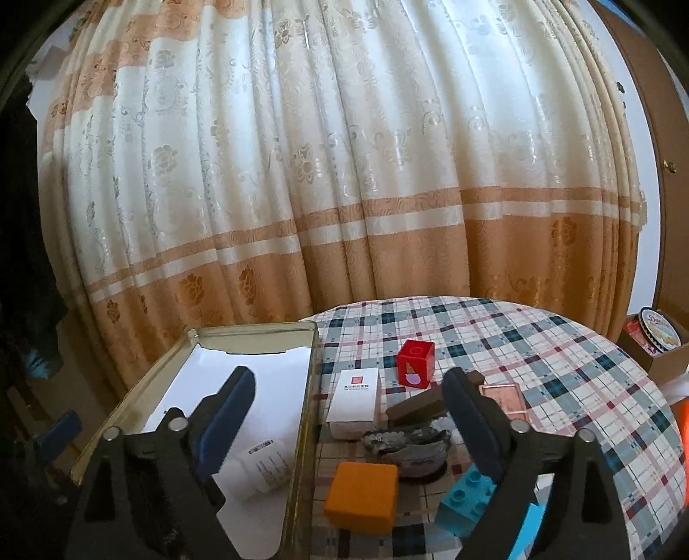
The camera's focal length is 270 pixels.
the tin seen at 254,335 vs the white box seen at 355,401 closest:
The white box
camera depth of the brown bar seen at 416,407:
0.205 metres
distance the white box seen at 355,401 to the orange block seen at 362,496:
0.104 metres
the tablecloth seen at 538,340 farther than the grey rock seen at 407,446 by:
0.113 metres
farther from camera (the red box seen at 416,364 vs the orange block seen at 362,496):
The red box
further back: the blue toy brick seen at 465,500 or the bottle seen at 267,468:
The bottle
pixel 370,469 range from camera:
0.141 metres
